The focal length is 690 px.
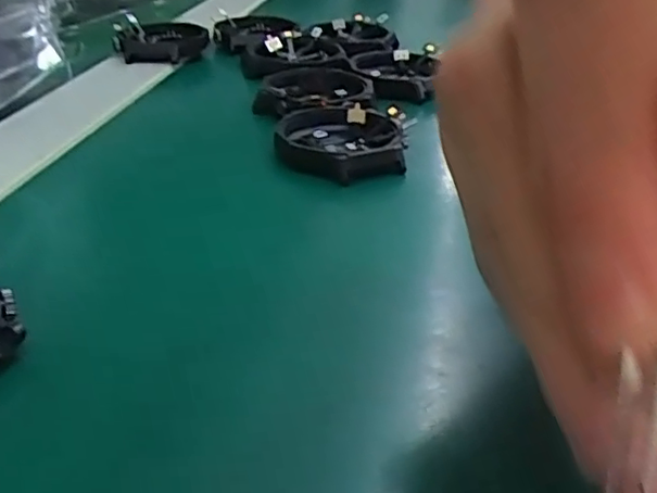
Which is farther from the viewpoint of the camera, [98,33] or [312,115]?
[98,33]

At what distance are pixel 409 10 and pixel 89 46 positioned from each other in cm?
36.7

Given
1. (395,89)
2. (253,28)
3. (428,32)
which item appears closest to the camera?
(395,89)

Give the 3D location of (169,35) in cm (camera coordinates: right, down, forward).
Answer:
(-9.4, -12.5, 40.8)

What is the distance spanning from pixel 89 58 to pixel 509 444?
417 mm

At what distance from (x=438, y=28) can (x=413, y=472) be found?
63.8 cm

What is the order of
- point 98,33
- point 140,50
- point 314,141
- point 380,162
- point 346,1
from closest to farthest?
point 380,162 → point 314,141 → point 140,50 → point 98,33 → point 346,1

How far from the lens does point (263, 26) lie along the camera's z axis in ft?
1.421

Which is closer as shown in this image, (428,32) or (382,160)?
(382,160)

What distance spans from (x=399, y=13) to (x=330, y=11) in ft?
0.314

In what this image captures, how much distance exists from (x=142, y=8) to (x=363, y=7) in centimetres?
24.8

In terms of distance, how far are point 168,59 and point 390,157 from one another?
0.167m

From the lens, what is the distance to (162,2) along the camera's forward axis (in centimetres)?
56.3

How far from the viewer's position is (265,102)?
306 millimetres

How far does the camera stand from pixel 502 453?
199 millimetres

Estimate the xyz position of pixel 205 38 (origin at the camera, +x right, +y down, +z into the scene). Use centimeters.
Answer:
(-6.9, -11.7, 39.0)

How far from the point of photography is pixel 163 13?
563 mm

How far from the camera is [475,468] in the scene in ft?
0.659

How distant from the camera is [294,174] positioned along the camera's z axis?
10.22 inches

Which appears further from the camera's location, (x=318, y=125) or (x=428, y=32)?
(x=428, y=32)

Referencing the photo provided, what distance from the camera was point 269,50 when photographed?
14.97 inches

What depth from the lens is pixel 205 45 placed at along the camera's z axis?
1.282 ft

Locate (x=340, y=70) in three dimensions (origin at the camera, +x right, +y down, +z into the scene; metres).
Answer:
(0.006, -0.087, 0.341)
